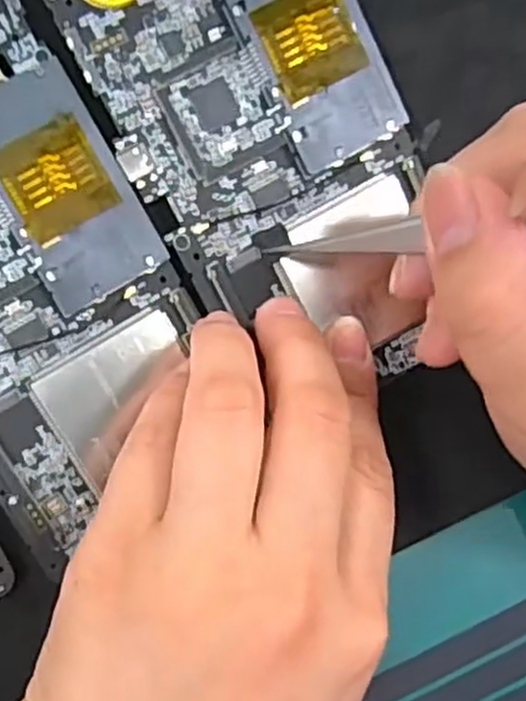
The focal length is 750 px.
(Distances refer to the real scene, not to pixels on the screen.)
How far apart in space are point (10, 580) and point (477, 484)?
0.140 m

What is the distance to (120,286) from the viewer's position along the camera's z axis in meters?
0.202

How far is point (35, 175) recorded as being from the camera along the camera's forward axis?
19.5cm

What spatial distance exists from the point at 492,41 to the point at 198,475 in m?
0.154

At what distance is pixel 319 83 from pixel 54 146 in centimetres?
7.2

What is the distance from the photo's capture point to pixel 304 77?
0.209m

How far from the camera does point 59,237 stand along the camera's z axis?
7.73 inches

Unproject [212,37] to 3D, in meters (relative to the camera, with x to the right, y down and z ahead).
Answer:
(-0.014, -0.080, 0.207)

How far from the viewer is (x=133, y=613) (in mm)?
151

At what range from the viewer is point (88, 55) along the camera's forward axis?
200 millimetres

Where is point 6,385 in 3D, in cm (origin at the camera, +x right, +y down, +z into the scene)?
(-6.8, 1.0, 19.5)

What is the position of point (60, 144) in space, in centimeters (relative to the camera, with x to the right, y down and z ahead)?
(-5.2, -5.2, 19.7)

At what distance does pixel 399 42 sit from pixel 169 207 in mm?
82

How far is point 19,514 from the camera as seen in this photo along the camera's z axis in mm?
194

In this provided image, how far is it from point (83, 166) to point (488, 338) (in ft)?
0.364

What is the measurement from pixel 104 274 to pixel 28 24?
2.55 inches

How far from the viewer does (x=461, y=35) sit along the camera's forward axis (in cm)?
22.7

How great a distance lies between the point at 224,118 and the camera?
8.23 inches
